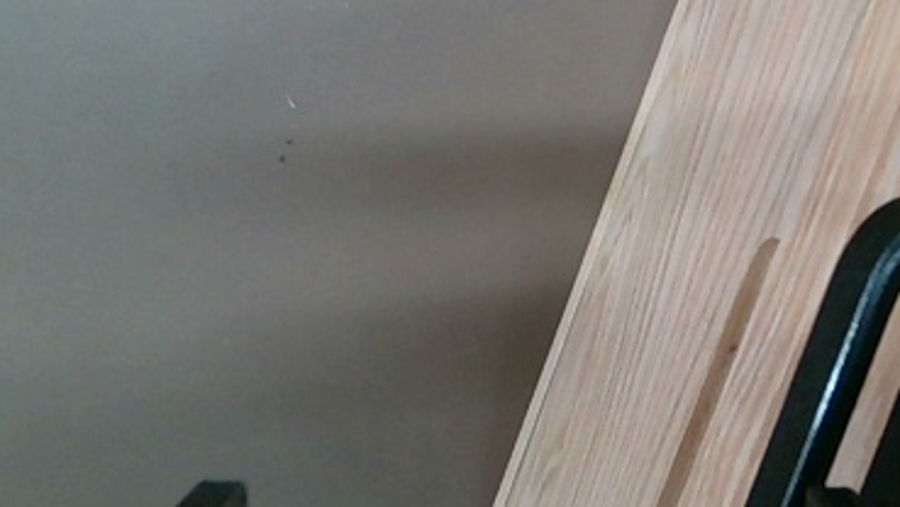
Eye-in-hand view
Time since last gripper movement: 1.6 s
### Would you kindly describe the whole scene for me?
A plain grey surface with soft shadows and a few tiny specks fills the left side. On the right is a slanted, light wood-grained piece with a long groove in it. A dark, rounded bar crosses the right edge, and a small dark shape pokes in at the bottom.

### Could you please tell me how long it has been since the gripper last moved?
1.6 s

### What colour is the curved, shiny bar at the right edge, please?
Black

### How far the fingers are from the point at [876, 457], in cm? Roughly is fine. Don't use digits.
Eight centimetres

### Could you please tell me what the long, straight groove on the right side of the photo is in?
The groove is in the pale piece with the wood grain.

